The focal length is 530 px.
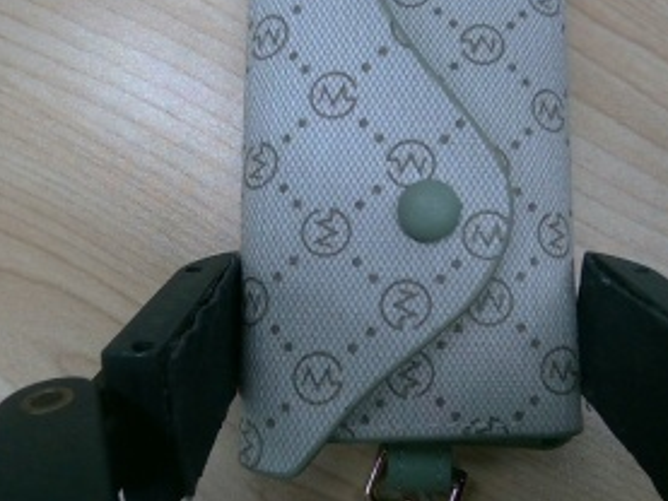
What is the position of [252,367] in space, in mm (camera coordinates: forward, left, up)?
(80, 12, -18)

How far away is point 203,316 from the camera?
0.073m

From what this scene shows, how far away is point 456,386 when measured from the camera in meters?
0.078

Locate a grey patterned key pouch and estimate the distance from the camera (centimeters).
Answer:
(399,109), 8.0 centimeters

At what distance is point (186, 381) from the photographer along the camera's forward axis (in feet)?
0.222

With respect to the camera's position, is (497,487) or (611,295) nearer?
(611,295)

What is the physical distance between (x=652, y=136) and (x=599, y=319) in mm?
60

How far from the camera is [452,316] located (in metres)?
0.075

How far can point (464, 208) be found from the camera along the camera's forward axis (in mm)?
77

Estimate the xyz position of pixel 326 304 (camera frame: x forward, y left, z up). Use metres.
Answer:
(0.077, 0.001, -0.008)

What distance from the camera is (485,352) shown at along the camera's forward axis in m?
0.078

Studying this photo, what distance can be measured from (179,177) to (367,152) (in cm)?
5.4

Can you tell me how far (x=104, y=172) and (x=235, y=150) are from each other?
0.095 ft

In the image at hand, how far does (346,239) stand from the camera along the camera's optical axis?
3.08 inches

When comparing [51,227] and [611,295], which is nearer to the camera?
[611,295]

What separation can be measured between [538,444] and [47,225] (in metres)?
0.113

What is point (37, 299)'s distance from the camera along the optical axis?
4.55 inches

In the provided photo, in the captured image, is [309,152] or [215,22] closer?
[309,152]
